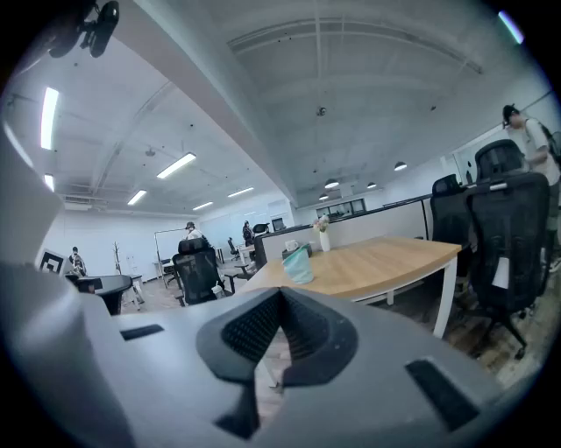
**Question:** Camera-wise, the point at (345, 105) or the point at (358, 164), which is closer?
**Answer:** point at (345, 105)

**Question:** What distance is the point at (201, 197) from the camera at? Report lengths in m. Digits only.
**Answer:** 5.91

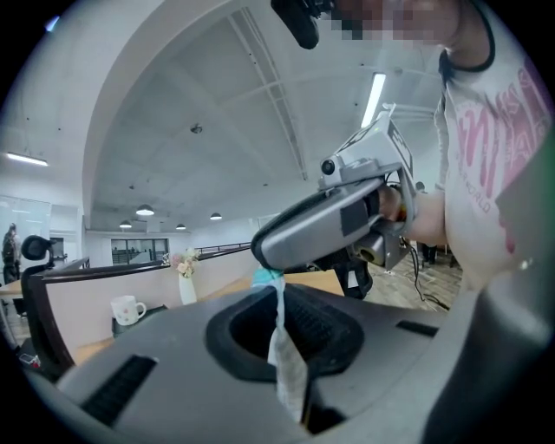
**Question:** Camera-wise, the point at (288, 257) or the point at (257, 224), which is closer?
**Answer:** point at (288, 257)

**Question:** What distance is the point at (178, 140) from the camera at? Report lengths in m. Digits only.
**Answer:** 2.25

